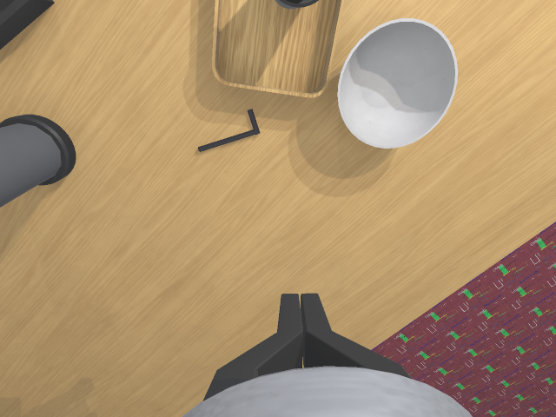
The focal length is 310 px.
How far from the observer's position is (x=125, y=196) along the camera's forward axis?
45.0cm

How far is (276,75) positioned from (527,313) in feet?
5.59

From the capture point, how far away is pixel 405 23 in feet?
1.11

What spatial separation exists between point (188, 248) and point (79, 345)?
0.29m

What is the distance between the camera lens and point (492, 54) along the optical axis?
0.40m

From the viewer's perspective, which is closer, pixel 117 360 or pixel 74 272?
pixel 74 272

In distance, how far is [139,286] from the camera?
51.7 cm

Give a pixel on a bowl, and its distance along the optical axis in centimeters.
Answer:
(397, 82), 40.5 centimeters

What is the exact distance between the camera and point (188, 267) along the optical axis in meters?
0.51

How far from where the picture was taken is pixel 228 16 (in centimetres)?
36.3

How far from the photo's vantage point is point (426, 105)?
398mm

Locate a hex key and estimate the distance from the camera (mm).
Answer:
(235,136), 419 mm

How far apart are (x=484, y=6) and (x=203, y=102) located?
36.3 centimetres

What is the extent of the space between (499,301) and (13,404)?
171.8 centimetres

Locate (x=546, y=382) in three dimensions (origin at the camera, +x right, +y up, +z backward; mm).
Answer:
(1442, -937, -1678)

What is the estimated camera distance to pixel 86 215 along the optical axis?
45.9 centimetres

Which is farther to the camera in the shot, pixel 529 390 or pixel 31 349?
pixel 529 390

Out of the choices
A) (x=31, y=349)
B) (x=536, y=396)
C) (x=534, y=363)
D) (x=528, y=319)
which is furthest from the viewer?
(x=536, y=396)

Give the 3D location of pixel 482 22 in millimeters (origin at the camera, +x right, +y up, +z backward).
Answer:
(253, 230, -385)
